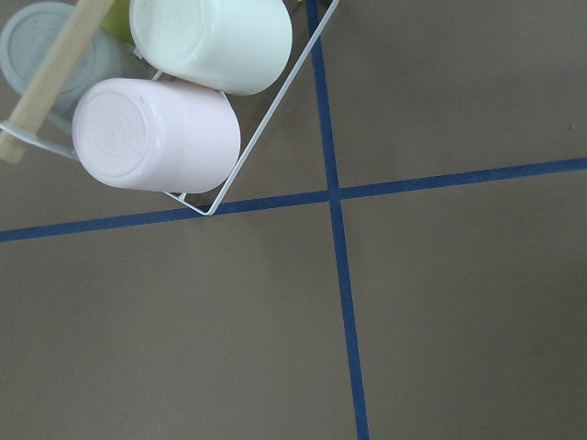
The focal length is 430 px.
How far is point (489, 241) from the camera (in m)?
0.364
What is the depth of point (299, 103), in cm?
38.0
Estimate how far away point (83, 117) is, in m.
0.227
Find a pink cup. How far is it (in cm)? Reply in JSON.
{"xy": [148, 135], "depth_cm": 22.0}
